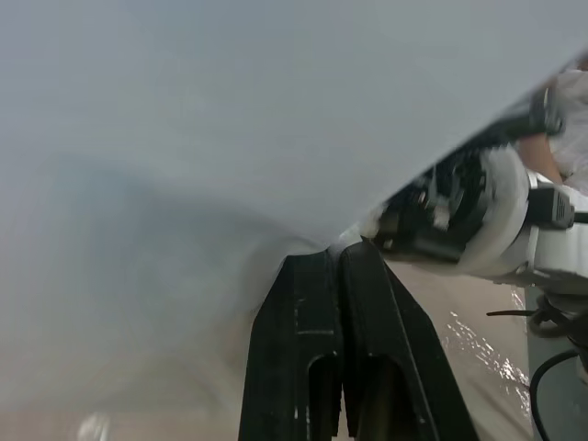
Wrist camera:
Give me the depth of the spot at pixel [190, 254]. 8.1 centimetres
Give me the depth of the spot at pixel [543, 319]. 22.7 centimetres
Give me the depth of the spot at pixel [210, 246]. 8.0 centimetres
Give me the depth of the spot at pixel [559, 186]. 16.4 centimetres
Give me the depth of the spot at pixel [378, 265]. 7.1 centimetres
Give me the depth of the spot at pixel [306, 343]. 5.8 centimetres
